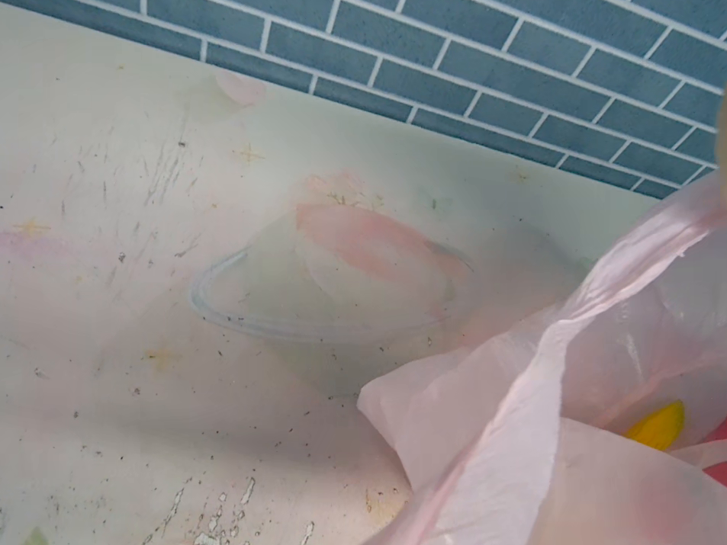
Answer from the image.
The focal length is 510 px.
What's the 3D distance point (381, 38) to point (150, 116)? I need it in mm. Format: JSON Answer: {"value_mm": 260}
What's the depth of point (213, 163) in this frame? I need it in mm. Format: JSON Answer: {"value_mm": 481}
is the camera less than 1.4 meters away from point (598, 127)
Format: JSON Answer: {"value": true}
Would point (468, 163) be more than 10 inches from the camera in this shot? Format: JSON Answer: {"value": true}
